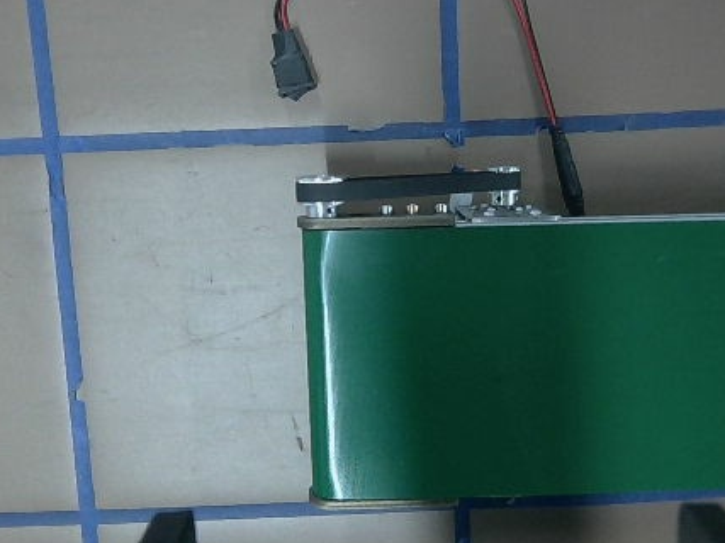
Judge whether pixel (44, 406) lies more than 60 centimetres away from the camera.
No.
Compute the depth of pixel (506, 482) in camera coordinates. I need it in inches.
16.9 inches.
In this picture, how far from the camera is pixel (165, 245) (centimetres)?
48.1 centimetres.
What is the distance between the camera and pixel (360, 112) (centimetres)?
46.5 centimetres.
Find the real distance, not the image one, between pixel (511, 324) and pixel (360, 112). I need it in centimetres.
15.5 centimetres.
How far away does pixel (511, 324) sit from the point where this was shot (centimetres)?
41.5 centimetres.
